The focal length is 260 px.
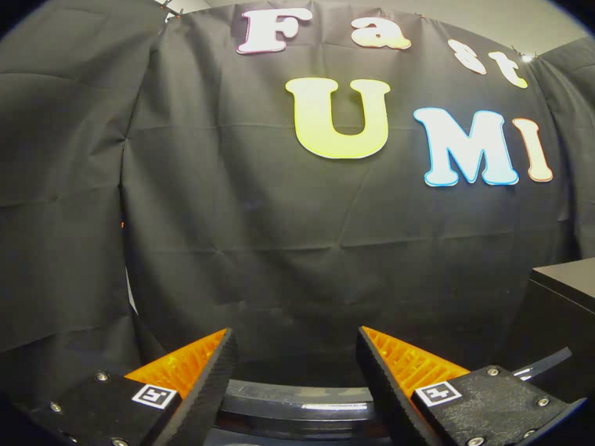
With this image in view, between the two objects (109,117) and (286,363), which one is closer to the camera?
(109,117)

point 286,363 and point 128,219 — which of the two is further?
point 286,363

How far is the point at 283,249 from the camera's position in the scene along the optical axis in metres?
0.693

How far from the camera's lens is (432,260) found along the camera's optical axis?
0.694m

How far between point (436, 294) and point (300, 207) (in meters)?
0.526

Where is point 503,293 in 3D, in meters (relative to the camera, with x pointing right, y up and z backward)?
(0.723, -0.280, -0.648)

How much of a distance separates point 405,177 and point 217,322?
0.734 metres

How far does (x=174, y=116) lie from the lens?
0.618 metres

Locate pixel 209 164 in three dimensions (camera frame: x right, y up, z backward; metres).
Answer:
(-0.240, 0.183, -0.655)

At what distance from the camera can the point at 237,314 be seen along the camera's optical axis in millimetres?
674

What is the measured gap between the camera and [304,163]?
2.285 ft

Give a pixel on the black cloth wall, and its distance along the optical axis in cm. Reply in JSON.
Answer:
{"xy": [232, 210], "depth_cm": 67.3}

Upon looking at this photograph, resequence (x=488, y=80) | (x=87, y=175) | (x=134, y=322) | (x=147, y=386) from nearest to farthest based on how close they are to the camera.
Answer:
1. (x=147, y=386)
2. (x=87, y=175)
3. (x=134, y=322)
4. (x=488, y=80)

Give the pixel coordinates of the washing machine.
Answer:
(302,406)

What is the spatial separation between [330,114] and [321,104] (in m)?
0.048

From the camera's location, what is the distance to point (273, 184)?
684mm

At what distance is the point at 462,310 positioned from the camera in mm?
680

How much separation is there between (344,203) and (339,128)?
25.8 cm

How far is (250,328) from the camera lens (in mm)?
680
